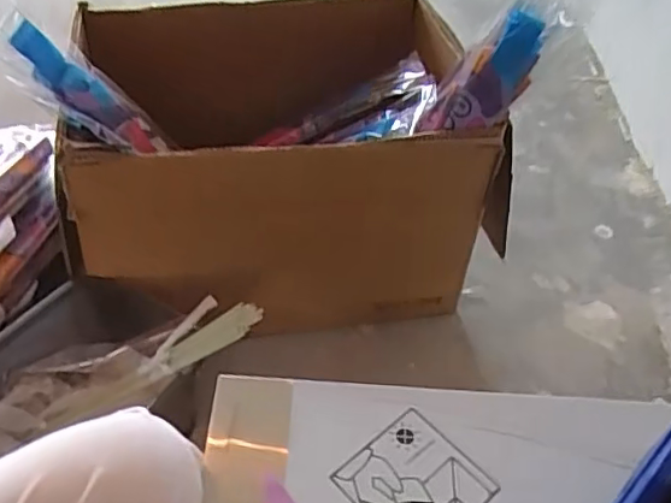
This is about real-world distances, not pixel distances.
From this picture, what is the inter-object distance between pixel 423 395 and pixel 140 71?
90.0cm

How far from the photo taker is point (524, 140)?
1.605 metres

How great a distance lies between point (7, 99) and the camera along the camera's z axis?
1.675m

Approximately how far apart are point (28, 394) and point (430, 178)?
65.0cm

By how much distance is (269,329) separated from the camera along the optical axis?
1158mm

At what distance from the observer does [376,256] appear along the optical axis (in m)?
1.020

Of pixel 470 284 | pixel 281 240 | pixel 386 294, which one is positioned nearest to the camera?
pixel 281 240

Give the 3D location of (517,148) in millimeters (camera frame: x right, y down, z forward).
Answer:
(410, -234, 1580)

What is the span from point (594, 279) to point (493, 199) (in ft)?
1.351

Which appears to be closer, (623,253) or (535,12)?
(535,12)

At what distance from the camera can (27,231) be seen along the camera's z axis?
3.750 feet

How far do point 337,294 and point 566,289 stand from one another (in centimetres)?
44.8

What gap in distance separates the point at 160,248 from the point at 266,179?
20.5 cm

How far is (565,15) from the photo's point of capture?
0.903 meters

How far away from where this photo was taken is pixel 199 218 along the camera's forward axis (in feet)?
3.163

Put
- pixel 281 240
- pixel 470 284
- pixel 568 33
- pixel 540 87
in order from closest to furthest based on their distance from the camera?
pixel 568 33 < pixel 281 240 < pixel 470 284 < pixel 540 87

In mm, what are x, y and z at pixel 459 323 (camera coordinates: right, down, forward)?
(217, 126, 1227)

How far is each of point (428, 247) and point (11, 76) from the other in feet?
2.062

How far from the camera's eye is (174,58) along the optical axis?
122.7 centimetres

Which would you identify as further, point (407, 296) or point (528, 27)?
point (407, 296)

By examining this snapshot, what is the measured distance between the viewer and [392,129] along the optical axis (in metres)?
1.070

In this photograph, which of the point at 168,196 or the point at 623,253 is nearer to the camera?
the point at 168,196

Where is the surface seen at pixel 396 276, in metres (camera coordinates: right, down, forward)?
(0.095, 0.038, 1.076)
